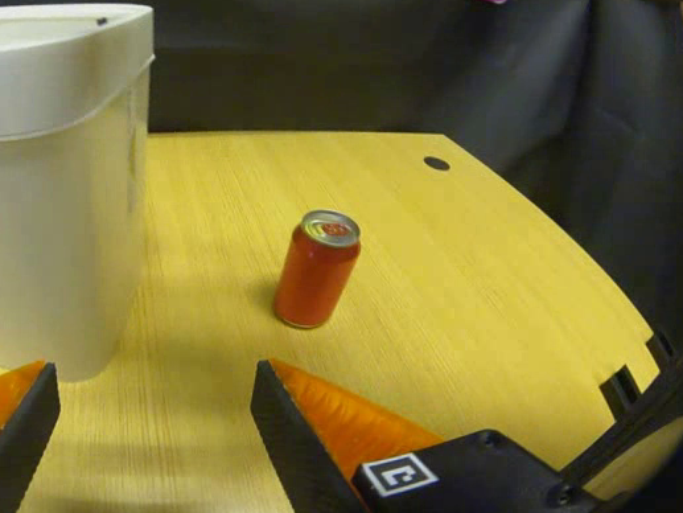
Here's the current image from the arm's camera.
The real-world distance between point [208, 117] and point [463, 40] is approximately 53.8 centimeters.
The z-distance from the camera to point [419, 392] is 37.8 centimeters.
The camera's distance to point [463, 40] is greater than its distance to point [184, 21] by 25.0 centimeters.
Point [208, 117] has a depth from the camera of 62.1 centimeters.
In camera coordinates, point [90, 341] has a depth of 25.6 centimeters.
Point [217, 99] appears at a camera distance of 60.2 centimeters.
